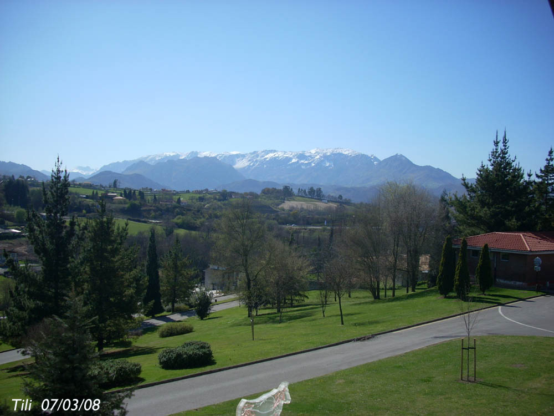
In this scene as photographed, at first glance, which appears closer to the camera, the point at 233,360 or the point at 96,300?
the point at 233,360

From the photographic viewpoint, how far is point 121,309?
85.1ft

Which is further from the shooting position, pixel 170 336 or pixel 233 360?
pixel 170 336

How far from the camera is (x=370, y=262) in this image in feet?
122

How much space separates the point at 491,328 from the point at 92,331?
23.6 m

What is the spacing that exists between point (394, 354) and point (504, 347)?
4.36 metres

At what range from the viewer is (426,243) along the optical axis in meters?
39.7

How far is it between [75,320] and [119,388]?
7.78m

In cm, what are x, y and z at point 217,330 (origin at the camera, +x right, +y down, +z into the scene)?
(-504, 1048, 3056)

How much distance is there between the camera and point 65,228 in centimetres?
2538

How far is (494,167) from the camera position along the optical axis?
40.7 m

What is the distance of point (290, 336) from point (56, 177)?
19529 millimetres

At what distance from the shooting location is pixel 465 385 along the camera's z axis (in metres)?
11.0

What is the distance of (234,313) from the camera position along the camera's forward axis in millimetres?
43344

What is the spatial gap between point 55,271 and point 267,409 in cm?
2199

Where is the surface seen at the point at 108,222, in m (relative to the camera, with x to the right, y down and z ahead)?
(-12.53, 1.05, 26.67)

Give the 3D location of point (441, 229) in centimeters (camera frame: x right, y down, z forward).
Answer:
(1907, 248, 4156)

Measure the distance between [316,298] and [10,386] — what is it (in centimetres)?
3731

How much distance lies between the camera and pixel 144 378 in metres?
14.5

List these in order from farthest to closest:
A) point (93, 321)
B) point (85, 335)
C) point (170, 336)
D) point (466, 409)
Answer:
point (170, 336) > point (93, 321) > point (466, 409) > point (85, 335)

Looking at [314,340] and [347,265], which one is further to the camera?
[347,265]

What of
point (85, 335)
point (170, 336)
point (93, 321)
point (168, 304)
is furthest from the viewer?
point (168, 304)

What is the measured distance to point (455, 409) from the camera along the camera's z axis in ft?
30.9
